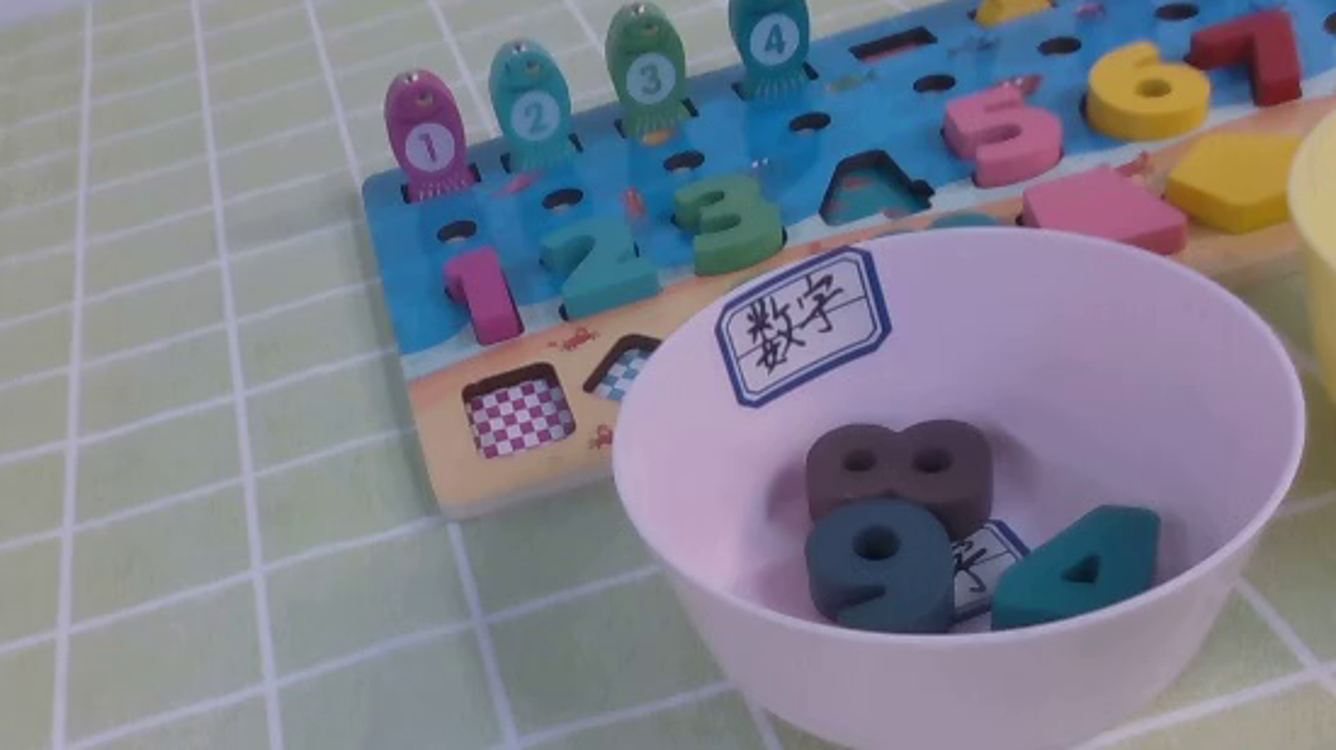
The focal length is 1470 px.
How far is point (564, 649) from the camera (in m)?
0.320
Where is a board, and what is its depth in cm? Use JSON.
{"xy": [846, 154], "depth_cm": 43.7}
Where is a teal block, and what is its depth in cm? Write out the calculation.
Pixel: (1096, 566)
Opposite edges: (993, 593), (1157, 539)
Size in the image = √((1157 - 993)² + (593 - 539)²) = 173 px
Real size ≈ 3.3 cm
Depth = focal length · real size / size in the image = 1470 · 3.3 / 173 = 28.0 cm
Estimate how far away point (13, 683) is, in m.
0.354
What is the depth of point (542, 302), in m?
0.413
